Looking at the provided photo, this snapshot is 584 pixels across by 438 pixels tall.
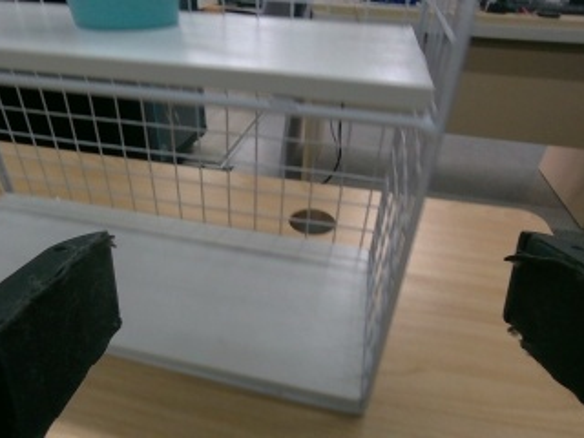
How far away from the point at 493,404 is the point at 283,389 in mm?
137

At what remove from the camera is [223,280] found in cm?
32.3

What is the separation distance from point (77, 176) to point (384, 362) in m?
0.422

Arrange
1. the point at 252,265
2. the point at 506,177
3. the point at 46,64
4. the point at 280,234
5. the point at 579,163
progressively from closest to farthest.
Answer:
the point at 46,64 → the point at 252,265 → the point at 280,234 → the point at 579,163 → the point at 506,177

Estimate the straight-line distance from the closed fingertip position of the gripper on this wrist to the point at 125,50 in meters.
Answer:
0.139

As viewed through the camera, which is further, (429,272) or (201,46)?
(429,272)

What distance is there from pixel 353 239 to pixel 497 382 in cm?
17.5

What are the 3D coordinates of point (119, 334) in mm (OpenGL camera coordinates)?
(-122, -82, -274)

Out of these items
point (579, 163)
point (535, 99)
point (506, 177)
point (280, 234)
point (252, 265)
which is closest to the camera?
point (252, 265)

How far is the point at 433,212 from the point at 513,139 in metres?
1.319

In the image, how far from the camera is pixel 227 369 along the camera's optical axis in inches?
10.03

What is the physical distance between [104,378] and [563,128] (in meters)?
1.722

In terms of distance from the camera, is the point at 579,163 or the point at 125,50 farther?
the point at 579,163

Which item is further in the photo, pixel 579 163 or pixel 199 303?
pixel 579 163

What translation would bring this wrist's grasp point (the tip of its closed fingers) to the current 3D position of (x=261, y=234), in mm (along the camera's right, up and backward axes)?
(-33, -8, -263)

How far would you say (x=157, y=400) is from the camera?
0.250 meters

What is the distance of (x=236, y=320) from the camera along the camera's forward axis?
11.37 inches

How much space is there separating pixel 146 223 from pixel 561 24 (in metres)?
1.495

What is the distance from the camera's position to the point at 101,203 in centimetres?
43.7

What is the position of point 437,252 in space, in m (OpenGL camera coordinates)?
(0.141, -0.033, -0.392)

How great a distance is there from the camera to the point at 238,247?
1.177 feet

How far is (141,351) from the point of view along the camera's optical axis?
264 mm

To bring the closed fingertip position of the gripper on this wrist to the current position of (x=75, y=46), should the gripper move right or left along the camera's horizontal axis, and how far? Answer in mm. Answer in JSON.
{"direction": "left", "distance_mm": 109}

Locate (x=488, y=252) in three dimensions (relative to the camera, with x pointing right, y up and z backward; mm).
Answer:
(192, -33, -395)

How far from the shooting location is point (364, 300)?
313mm

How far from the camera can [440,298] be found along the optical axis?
0.340 meters

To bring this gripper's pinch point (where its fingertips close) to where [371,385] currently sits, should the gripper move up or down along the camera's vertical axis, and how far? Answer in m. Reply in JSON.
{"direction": "down", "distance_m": 0.092}
